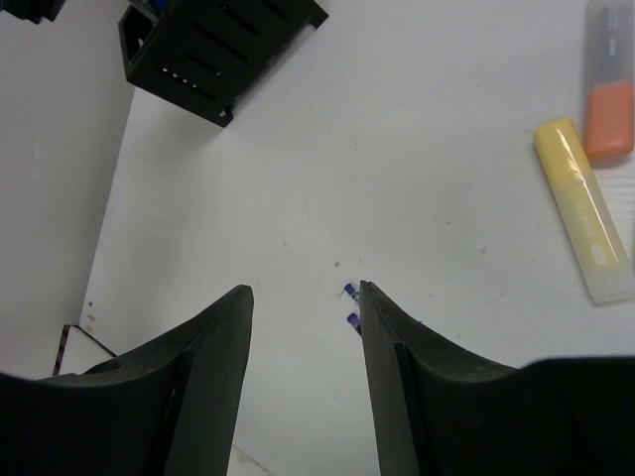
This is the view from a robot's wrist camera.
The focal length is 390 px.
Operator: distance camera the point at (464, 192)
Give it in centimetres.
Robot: 29.7
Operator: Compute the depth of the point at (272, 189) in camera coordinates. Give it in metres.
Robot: 0.432
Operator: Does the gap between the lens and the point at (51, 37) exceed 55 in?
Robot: No.
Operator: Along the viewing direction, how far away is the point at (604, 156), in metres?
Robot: 0.233
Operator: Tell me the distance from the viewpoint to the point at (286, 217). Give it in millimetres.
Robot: 411
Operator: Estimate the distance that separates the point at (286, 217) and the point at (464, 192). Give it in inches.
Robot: 7.3
